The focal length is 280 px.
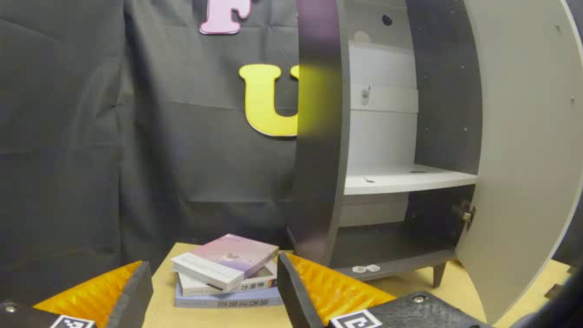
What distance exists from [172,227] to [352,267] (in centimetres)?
72.6

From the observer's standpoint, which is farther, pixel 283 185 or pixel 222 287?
pixel 283 185

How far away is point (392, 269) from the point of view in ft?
1.739

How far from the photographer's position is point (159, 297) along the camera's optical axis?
1.746 feet

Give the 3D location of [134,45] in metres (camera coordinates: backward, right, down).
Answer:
(-0.903, -0.623, -0.543)

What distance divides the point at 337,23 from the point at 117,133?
86.7 cm

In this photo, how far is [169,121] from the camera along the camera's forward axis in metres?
0.953

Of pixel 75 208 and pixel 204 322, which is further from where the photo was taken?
pixel 75 208

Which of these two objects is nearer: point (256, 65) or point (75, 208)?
point (75, 208)

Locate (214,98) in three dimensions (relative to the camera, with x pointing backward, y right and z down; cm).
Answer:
(-101.2, -29.4, -28.7)

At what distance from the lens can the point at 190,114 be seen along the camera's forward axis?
974 mm

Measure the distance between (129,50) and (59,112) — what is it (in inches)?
18.93

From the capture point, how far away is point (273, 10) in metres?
1.094

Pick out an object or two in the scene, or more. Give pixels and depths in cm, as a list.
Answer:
- white shelf (408,179): 55.1 cm
- cabinet (317,103): 58.9 cm

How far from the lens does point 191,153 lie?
0.977 m

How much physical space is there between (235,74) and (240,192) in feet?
1.729

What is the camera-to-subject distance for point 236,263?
23.97 inches

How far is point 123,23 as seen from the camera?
891 millimetres
